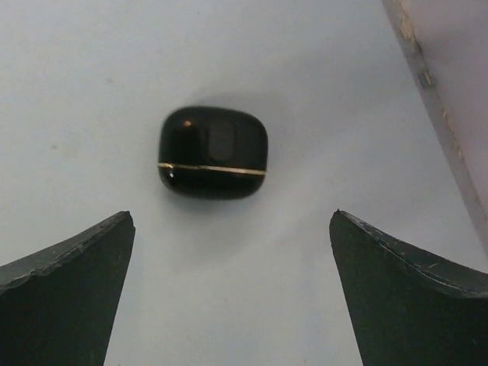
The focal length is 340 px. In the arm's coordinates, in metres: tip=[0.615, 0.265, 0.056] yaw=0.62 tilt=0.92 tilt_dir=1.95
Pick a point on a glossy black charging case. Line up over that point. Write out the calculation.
Glossy black charging case: at (214, 140)
Spot straight below the gripper: (213, 211)
Error right in the image: about -0.006 m
Error up in the image: about 0.035 m
Image right, in the arm's axes = (cos(yaw), sin(yaw)) = (cos(0.62), sin(0.62)) = (0.814, 0.581)
Image up, in the arm's axes = (-sin(yaw), cos(yaw)) = (-0.581, 0.814)
Move = error right * image right + error up * image up = -0.006 * (0.814, 0.581) + 0.035 * (-0.581, 0.814) = (-0.025, 0.025) m
Goal = tip + move = (0.615, 0.265) + (-0.025, 0.025) = (0.590, 0.290) m
Distance to move = sqrt((-0.025)^2 + 0.025^2) = 0.035 m
Lined up to begin with (within 0.02 m)? 0.035 >= 0.02, so no
